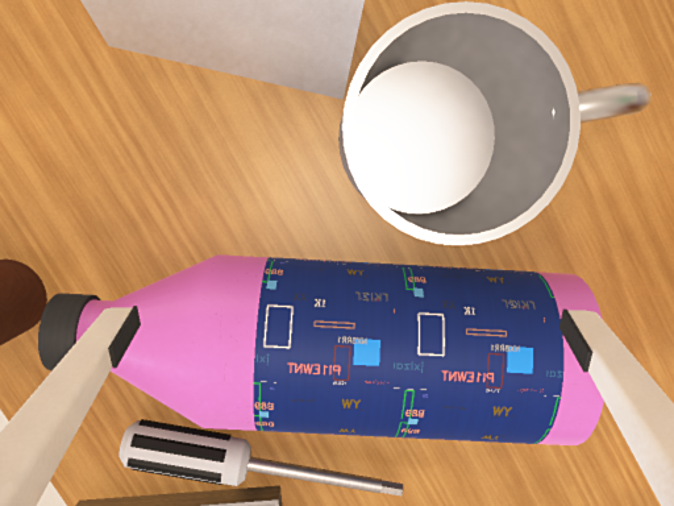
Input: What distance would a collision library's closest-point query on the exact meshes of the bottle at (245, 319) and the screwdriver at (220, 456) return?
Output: Approx. 1 inch.
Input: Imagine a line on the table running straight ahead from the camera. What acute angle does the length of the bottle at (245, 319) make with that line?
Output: Approx. 82 degrees.
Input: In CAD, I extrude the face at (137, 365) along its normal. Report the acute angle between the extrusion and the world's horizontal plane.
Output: Approx. 60 degrees.
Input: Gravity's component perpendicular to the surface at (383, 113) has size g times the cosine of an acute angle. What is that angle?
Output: Approx. 0 degrees.
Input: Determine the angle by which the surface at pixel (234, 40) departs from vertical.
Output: Approx. 18 degrees.
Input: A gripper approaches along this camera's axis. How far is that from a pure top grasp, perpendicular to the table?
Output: Approx. 9 degrees.
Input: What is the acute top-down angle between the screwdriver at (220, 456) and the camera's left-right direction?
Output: Approx. 11 degrees.
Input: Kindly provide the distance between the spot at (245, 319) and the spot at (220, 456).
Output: Approx. 3 inches.
